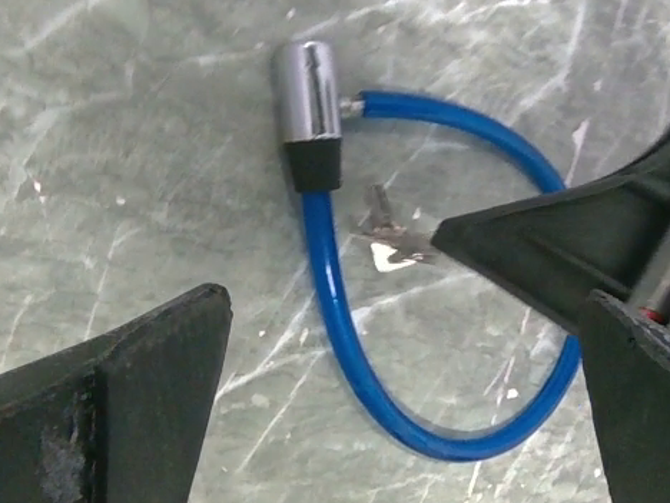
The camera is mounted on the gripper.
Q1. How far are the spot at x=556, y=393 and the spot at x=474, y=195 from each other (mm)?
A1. Approximately 138 millimetres

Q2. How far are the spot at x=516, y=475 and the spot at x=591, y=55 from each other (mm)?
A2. Approximately 264 millimetres

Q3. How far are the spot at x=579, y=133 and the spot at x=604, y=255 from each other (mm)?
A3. Approximately 175 millimetres

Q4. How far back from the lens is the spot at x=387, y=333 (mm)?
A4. Approximately 307 millimetres

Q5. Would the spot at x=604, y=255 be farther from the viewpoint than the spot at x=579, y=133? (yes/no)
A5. No

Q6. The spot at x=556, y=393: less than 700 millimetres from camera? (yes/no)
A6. Yes

